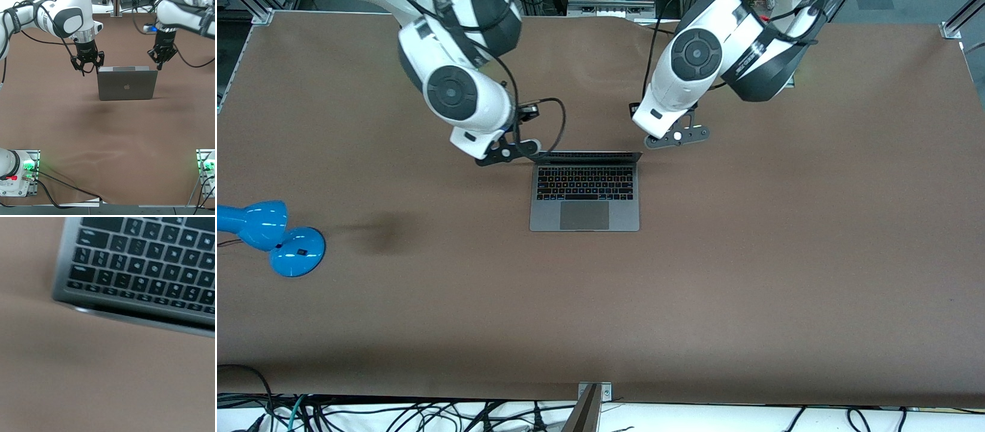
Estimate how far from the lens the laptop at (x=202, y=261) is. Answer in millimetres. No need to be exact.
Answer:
407 mm
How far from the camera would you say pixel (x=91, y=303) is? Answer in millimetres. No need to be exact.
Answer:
408 mm
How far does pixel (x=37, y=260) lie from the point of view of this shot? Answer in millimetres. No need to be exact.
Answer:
382 mm
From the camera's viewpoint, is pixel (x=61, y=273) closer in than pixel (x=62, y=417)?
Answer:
Yes
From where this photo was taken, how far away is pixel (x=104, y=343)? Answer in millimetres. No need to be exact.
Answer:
433 mm
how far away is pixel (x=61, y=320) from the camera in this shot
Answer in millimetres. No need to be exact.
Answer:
413 mm
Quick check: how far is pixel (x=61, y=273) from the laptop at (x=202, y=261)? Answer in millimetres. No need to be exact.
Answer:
144 mm
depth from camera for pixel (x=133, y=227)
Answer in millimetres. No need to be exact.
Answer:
380 mm
